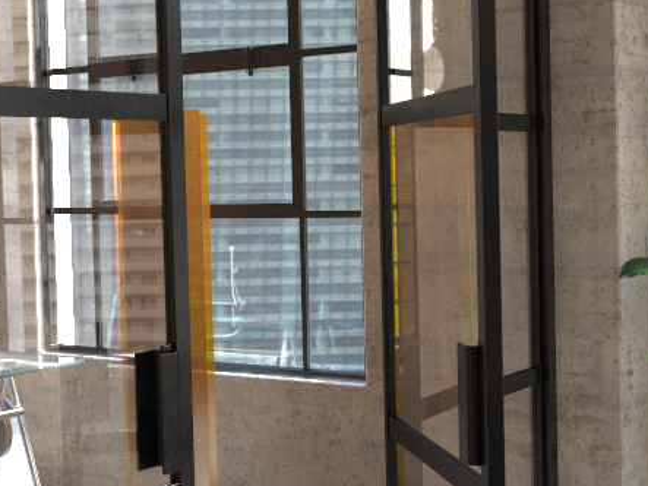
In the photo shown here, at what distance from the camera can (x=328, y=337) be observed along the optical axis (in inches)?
198

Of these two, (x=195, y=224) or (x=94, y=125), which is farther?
(x=195, y=224)

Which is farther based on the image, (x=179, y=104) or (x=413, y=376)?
(x=413, y=376)

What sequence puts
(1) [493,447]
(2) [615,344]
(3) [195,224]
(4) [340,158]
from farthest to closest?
(4) [340,158]
(3) [195,224]
(2) [615,344]
(1) [493,447]

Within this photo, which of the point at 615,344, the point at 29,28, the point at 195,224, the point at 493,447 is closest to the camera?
the point at 29,28

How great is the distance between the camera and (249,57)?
5138mm

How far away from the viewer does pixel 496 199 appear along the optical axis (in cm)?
241

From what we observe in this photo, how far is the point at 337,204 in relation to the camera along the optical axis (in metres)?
4.98

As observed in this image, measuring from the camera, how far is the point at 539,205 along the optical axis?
3.90 m

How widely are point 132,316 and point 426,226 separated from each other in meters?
0.73

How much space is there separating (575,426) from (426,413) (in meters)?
1.20

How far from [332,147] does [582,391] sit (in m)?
1.53

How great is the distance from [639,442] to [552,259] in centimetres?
62

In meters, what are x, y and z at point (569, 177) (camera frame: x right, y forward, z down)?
(0.74, 3.90, -0.20)

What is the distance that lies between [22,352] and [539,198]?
2.08m

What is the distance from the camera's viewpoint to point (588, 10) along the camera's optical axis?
3839 mm

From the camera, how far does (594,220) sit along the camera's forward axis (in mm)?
3866

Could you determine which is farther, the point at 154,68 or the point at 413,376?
the point at 413,376

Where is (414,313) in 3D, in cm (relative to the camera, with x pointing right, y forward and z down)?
(21, 295, 16)

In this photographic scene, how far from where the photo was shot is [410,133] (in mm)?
2932

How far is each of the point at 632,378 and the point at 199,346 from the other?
4.57 ft

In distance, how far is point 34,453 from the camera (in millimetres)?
2224

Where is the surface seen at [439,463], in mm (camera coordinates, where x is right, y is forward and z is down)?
(245, 2764, 467)
